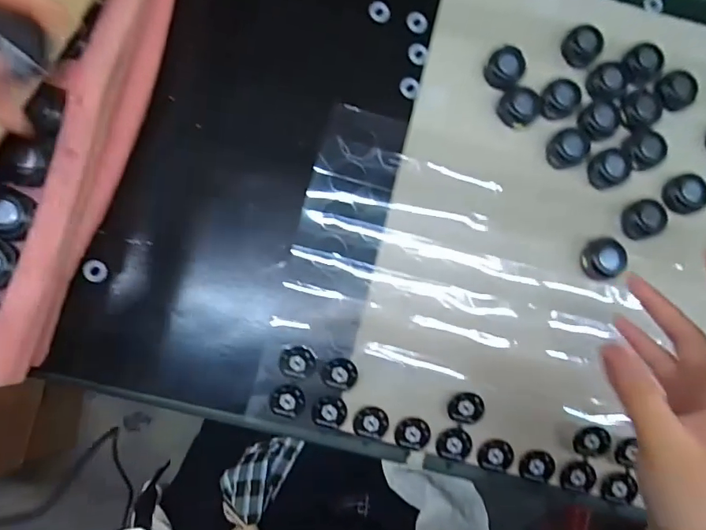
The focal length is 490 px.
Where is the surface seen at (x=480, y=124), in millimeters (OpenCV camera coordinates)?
(94, -104, 372)

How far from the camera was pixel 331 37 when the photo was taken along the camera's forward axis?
36.1cm

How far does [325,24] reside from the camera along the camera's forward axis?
0.36 m

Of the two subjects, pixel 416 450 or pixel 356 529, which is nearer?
pixel 416 450

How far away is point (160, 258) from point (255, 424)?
13.4 cm

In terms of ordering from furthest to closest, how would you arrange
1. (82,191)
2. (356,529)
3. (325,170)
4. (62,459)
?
(62,459) > (356,529) > (325,170) > (82,191)

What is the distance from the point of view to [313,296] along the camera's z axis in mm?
340

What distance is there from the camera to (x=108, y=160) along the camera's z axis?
0.33 meters

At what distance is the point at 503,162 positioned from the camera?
36.8 cm

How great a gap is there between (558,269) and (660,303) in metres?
0.09

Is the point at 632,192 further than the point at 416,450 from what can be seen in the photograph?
Yes

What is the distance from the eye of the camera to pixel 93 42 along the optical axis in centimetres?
30.6

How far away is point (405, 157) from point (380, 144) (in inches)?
0.81

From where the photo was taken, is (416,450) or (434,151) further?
(434,151)

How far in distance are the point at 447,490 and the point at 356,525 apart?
8.8 cm

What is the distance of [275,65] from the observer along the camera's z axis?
36.5cm

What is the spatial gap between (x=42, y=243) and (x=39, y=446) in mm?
880

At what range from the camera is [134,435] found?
3.261 ft

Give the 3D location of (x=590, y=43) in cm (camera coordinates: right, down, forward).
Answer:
(17.8, -16.5, 37.9)

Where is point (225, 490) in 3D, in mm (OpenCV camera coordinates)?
(-105, 186, 398)

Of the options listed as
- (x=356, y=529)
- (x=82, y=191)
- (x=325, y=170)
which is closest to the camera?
(x=82, y=191)

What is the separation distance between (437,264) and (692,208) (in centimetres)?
18.9

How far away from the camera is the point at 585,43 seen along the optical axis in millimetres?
378
